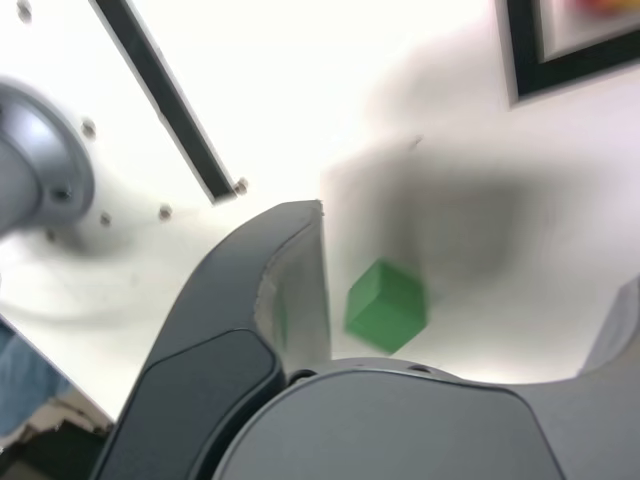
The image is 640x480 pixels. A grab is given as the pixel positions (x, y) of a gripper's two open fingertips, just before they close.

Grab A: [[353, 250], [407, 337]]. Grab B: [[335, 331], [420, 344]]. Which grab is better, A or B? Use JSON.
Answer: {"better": "A", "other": "misses"}

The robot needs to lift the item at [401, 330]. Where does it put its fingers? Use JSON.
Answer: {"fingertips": [[338, 287], [432, 298]]}

